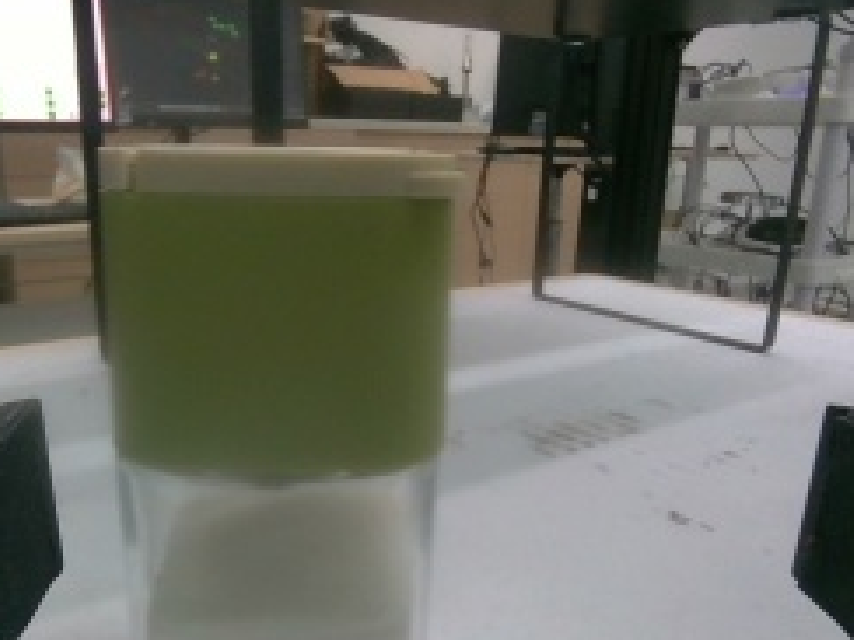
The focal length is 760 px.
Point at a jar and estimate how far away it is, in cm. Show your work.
Location: (281, 459)
Edges: (120, 468), (432, 468)
Span in pixels = 432 - 120 = 312 px
Real span ≈ 5.4 cm
Distance = focal length × real span / span in pixels = 760 × 5.4 / 312 = 13.2 cm
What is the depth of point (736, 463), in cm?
32.0
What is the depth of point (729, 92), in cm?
172.1
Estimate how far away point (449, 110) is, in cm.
316.6
